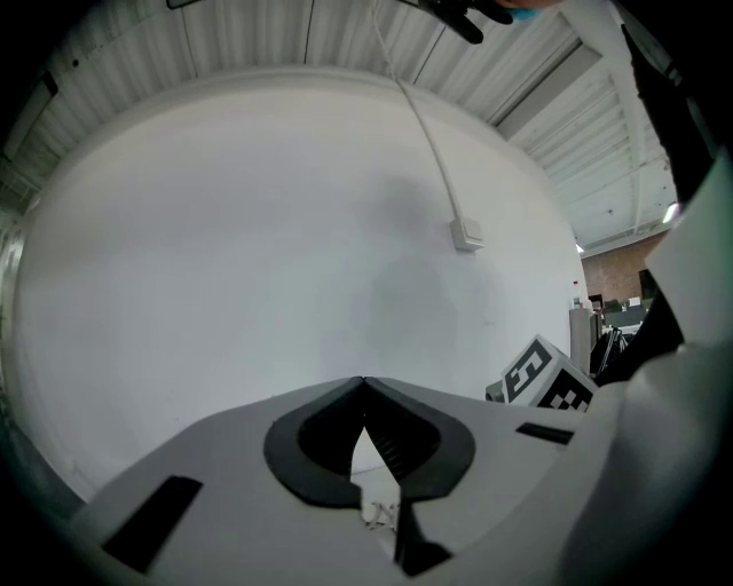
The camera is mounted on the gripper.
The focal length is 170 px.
Give the pixel coordinates of a small wall box. Format: JSON
Answer:
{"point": [466, 237]}
Please tell me the depth of the spot at (377, 358) as seen from the camera. I need it in centimeters. Format: JSON
Answer:
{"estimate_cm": 34.3}
